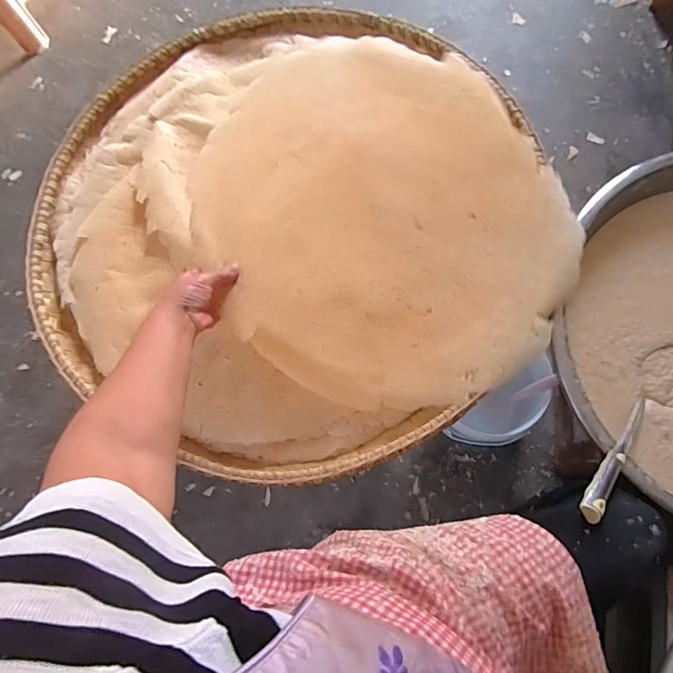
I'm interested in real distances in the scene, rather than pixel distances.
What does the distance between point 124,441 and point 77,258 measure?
1.585ft

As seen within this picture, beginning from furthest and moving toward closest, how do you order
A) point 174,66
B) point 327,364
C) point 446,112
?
point 174,66, point 446,112, point 327,364

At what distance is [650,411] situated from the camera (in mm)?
669

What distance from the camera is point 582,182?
47.98 inches

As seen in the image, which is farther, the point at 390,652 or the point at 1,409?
the point at 1,409

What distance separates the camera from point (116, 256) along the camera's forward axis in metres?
0.75

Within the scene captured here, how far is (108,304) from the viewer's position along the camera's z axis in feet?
2.39

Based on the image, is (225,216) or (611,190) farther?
(611,190)

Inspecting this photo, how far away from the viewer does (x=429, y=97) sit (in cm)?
70.1

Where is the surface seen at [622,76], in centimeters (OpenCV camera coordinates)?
(81.0, -73.3, 130.0)

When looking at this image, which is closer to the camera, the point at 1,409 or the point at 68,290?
the point at 68,290

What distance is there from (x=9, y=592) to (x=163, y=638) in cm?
6.5

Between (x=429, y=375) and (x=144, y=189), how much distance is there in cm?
52.6

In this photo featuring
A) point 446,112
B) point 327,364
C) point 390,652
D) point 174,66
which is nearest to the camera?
point 390,652

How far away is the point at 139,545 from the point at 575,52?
162.4cm

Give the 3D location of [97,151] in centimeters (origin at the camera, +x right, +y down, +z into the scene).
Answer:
(-37.9, -29.5, 80.6)

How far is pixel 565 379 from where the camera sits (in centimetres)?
64.4

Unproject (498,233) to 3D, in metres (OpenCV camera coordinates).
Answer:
(0.236, -0.148, 0.674)

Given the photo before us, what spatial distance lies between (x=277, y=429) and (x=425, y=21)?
1.34 m

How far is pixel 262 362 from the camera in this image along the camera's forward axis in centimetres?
67.1

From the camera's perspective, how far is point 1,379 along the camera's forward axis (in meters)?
1.20

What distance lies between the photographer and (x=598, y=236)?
76.3 centimetres

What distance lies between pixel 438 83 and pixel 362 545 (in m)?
0.65
